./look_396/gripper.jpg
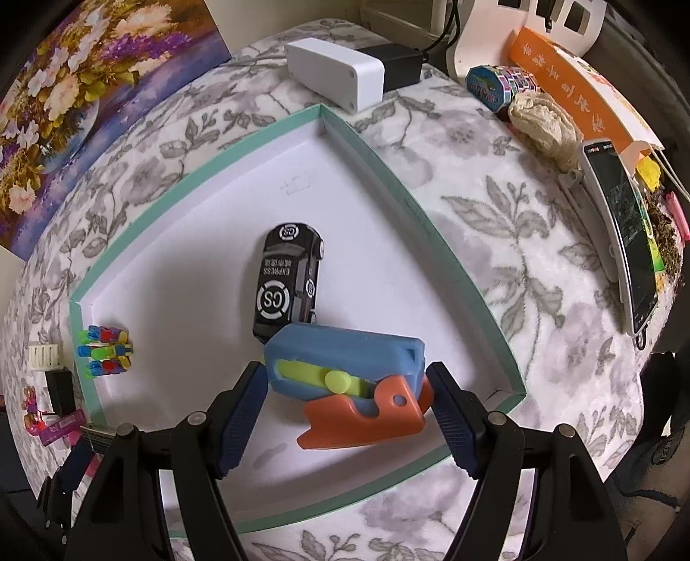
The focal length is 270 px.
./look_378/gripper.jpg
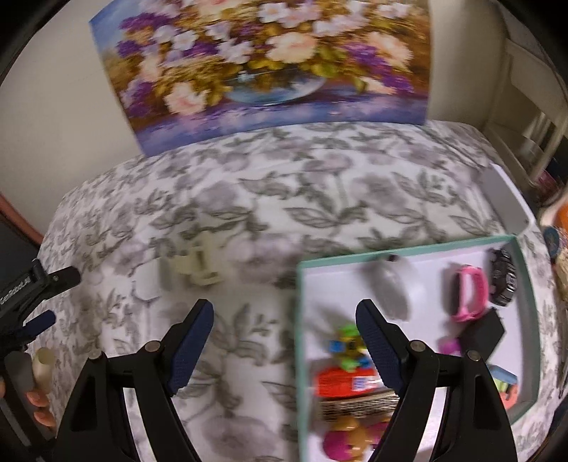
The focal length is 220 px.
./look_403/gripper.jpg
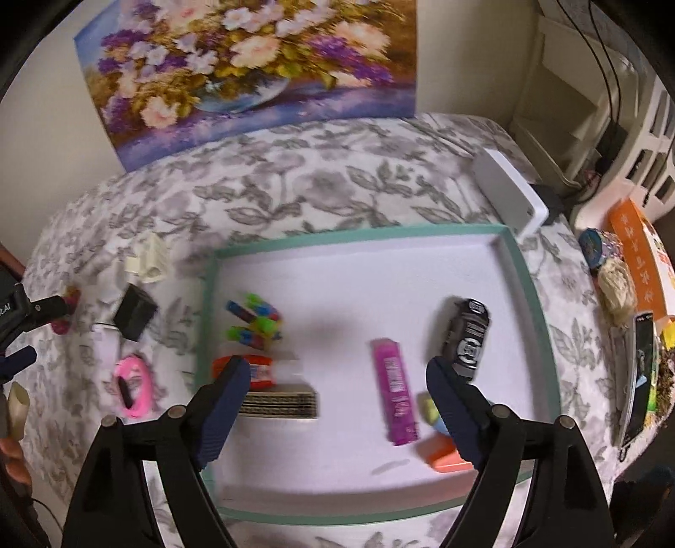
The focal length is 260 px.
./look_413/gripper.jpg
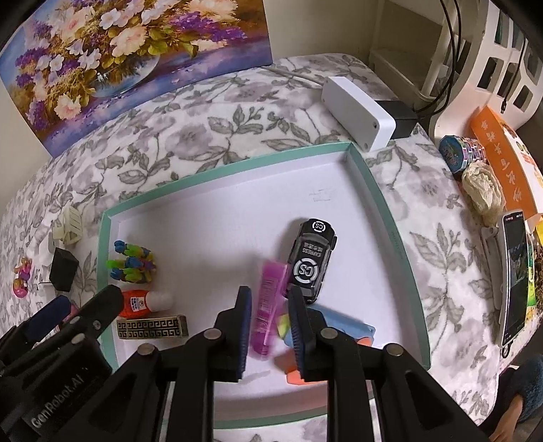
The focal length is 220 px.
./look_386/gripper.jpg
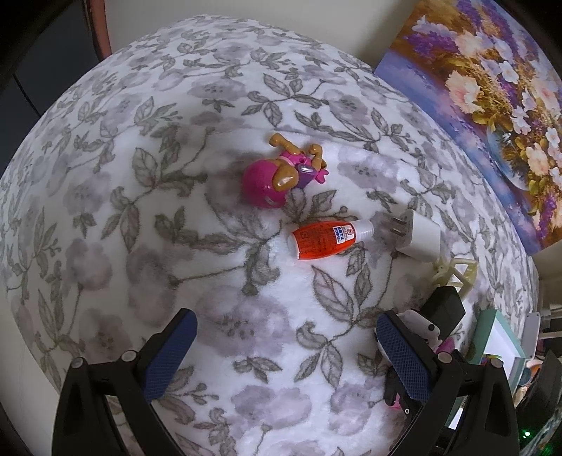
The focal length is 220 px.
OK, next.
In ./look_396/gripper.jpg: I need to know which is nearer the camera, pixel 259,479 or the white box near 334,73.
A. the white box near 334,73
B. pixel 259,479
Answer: B
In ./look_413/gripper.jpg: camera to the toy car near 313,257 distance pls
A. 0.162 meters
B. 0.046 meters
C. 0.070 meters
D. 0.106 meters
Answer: A
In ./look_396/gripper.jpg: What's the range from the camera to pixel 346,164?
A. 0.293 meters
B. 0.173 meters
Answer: B
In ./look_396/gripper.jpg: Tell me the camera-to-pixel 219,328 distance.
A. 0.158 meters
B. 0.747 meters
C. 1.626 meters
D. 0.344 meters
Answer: A
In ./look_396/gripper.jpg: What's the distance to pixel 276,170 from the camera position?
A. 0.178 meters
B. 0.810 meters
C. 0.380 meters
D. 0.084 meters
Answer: A
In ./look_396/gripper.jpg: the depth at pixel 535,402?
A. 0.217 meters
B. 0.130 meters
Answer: B
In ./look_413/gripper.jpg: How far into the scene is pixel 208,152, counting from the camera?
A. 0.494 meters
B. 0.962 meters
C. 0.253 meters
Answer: C
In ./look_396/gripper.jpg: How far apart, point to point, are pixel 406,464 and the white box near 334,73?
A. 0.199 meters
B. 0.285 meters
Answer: B
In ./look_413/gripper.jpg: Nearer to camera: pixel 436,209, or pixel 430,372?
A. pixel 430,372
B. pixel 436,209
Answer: A
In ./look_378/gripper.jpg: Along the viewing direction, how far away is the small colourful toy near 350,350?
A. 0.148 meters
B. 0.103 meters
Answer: A
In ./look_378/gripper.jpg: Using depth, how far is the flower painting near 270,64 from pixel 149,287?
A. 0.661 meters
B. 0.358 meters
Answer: B
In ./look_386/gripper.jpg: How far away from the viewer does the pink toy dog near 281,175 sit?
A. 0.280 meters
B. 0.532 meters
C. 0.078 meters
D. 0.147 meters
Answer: D
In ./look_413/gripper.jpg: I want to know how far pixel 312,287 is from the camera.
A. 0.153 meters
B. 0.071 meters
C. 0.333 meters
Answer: A
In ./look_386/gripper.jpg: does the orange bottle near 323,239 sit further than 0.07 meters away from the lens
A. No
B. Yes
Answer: B
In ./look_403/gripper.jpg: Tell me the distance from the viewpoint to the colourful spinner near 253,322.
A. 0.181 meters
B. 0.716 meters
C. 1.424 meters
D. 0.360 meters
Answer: A
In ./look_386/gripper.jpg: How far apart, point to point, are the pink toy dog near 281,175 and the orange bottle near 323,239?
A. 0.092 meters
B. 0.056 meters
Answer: B
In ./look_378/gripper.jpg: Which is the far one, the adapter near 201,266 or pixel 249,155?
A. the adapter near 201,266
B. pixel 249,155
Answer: B
